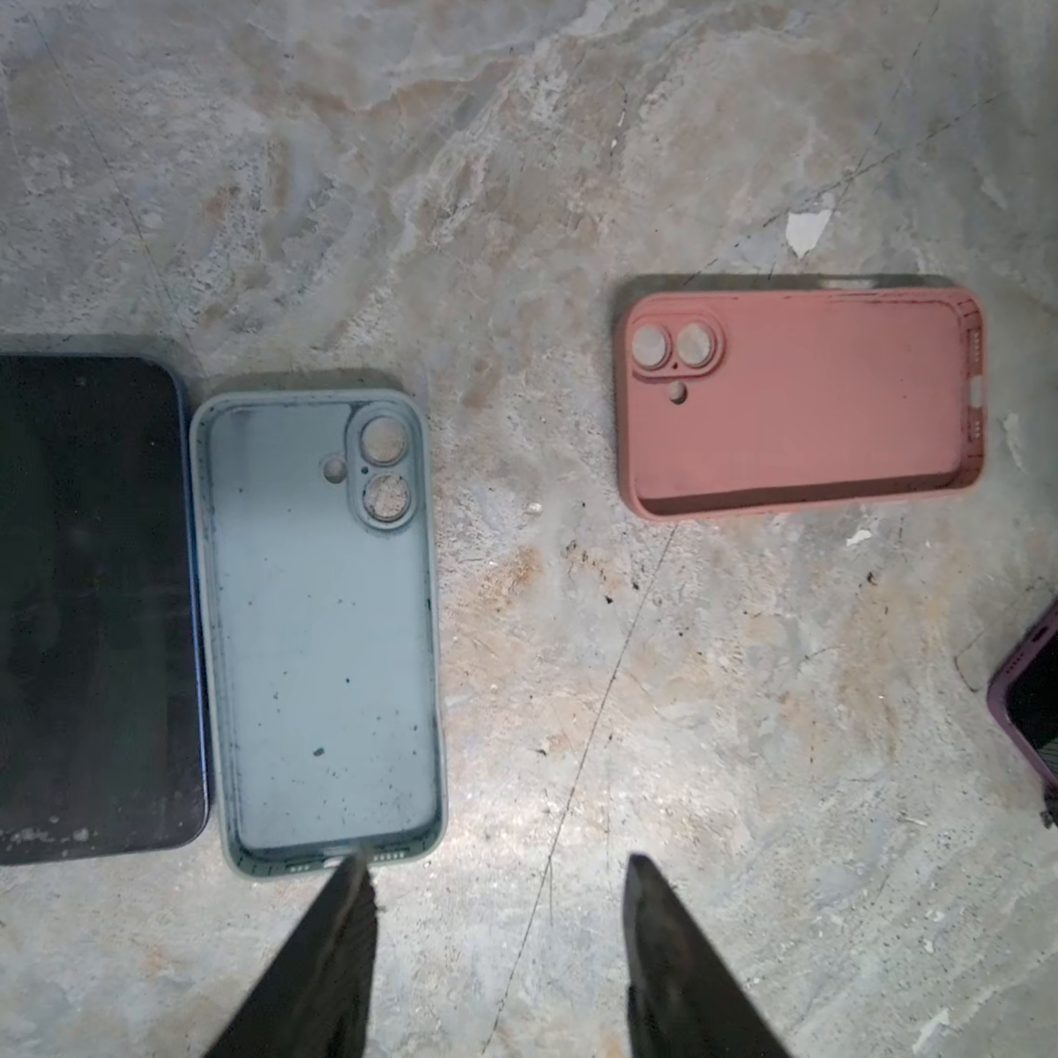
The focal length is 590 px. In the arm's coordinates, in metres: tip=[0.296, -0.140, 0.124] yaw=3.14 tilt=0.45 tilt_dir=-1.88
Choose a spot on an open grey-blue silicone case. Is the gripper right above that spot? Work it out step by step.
Open grey-blue silicone case: at (322, 642)
Going straight down, the gripper lands at: (437, 686)
Gap right in the picture ~ -0.040 m
Gap up in the picture ~ 0.016 m
Picture right, in the arm's axes = (cos(yaw), sin(yaw)) = (cos(3.14), sin(3.14)) = (-1.000, 0.002)
Picture up, in the arm's axes = (-sin(yaw), cos(yaw)) = (-0.002, -1.000)
Move = gap right * picture right + gap up * picture up = -0.040 * (-1.000, 0.002) + 0.016 * (-0.002, -1.000) = (0.040, -0.016) m
New position = tip + move = (0.296, -0.140) + (0.040, -0.016) = (0.336, -0.156) m
Length of the move = sqrt(0.040**2 + (-0.016)**2) = 0.043 m
Lined up (within 0.02 m)? 0.043 >= 0.02, so no
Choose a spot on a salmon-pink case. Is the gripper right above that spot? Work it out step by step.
Salmon-pink case: at (793, 404)
Going straight down, the gripper lands at: (437, 686)
Gap right in the picture ~ 0.136 m
Gap up in the picture ~ 0.096 m
Picture right, in the arm's axes = (cos(yaw), sin(yaw)) = (cos(3.14), sin(3.14)) = (-1.000, 0.002)
Picture up, in the arm's axes = (-sin(yaw), cos(yaw)) = (-0.002, -1.000)
Move = gap right * picture right + gap up * picture up = 0.136 * (-1.000, 0.002) + 0.096 * (-0.002, -1.000) = (-0.136, -0.096) m
New position = tip + move = (0.296, -0.140) + (-0.136, -0.096) = (0.160, -0.236) m
Length of the move = sqrt((-0.136)**2 + (-0.096)**2) = 0.166 m
Lined up (within 0.02 m)? 0.166 >= 0.02, so no
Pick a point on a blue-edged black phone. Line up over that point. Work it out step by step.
Blue-edged black phone: at (66, 605)
Going straight down, the gripper lands at: (437, 686)
Gap right in the picture ~ -0.114 m
Gap up in the picture ~ 0.031 m
Picture right, in the arm's axes = (cos(yaw), sin(yaw)) = (cos(3.14), sin(3.14)) = (-1.000, 0.002)
Picture up, in the arm's axes = (-sin(yaw), cos(yaw)) = (-0.002, -1.000)
Move = gap right * picture right + gap up * picture up = -0.114 * (-1.000, 0.002) + 0.031 * (-0.002, -1.000) = (0.114, -0.031) m
New position = tip + move = (0.296, -0.140) + (0.114, -0.031) = (0.410, -0.171) m
Length of the move = sqrt(0.114**2 + (-0.031)**2) = 0.118 m
Lined up already (within 0.02 m)? 0.118 >= 0.02, so no
